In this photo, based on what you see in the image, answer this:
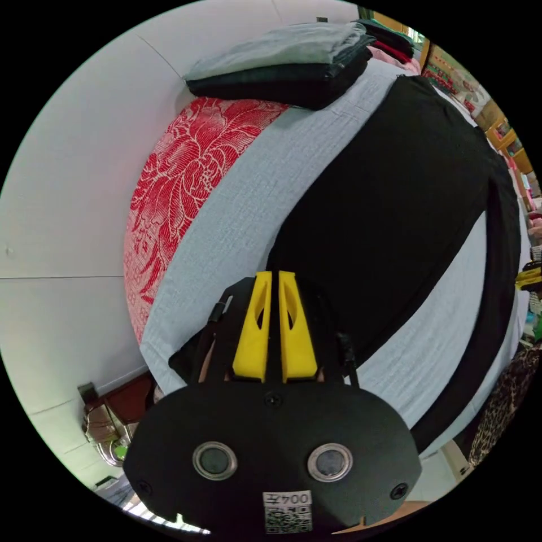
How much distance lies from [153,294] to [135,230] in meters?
0.175

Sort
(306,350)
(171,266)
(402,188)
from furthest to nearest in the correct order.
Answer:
(171,266)
(402,188)
(306,350)

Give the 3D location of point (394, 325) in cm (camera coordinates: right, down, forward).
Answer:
(17.2, 7.0, 17.9)

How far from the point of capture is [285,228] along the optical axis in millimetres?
207

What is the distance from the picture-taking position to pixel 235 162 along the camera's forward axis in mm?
222

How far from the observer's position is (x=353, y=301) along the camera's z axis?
0.191 m

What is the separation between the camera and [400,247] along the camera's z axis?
17.4 centimetres

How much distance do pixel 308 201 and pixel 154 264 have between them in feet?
1.024

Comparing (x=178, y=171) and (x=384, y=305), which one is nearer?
(x=384, y=305)

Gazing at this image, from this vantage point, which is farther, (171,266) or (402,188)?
(171,266)

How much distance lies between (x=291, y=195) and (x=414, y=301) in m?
0.233

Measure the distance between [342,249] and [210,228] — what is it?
19.8 centimetres

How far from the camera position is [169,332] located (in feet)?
0.850

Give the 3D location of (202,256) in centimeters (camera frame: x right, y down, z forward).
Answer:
(-11.1, -3.1, 23.6)

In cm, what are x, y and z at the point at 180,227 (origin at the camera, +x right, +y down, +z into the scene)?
(-16.8, -8.9, 25.3)

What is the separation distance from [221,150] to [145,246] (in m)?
0.256

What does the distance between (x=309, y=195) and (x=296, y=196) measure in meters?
0.018

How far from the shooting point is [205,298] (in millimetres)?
236

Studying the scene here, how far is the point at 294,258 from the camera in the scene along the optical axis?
20.4 centimetres

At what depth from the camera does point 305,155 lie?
198 millimetres

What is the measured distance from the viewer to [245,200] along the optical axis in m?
0.219

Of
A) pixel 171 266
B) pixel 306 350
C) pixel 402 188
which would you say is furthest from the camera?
pixel 171 266

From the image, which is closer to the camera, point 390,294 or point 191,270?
point 390,294
